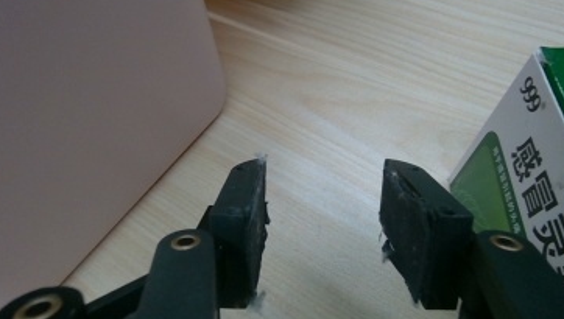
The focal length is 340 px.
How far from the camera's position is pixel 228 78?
0.206m

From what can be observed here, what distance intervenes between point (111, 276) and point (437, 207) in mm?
138

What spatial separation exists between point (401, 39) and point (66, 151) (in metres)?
0.191

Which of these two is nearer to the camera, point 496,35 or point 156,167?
point 156,167

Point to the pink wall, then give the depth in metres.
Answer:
(81, 117), 0.120 metres

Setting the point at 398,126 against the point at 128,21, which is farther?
the point at 398,126

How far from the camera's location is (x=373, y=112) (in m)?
0.183

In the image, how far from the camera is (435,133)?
0.173 metres

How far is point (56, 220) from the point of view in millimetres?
129

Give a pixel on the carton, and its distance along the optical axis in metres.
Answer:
[556, 179], 0.085 metres

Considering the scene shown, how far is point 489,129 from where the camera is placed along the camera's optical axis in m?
0.119

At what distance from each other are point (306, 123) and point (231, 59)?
7.0 cm

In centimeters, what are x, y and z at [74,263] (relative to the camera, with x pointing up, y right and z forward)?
(-4.4, -8.8, 14.6)

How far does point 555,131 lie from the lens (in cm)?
8.6

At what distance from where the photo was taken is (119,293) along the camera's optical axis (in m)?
0.067

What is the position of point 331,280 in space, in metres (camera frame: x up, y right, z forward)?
(-0.050, 0.020, 0.139)

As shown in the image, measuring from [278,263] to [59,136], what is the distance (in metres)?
0.094

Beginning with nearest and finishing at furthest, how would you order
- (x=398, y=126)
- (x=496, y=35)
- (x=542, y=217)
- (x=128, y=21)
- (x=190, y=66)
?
(x=542, y=217), (x=128, y=21), (x=190, y=66), (x=398, y=126), (x=496, y=35)

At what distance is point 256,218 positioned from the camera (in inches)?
3.22
